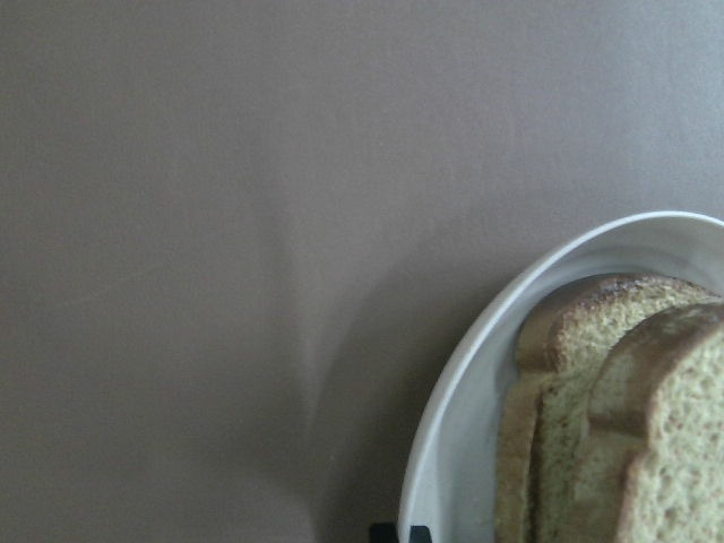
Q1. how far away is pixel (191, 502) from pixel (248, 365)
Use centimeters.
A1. 4.5 cm

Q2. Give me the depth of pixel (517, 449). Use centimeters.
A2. 16.6 cm

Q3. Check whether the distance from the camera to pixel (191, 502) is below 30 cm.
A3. yes

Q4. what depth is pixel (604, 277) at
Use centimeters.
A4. 18.0 cm

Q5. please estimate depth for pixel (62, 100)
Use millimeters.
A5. 147 mm

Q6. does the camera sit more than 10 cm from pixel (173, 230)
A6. yes

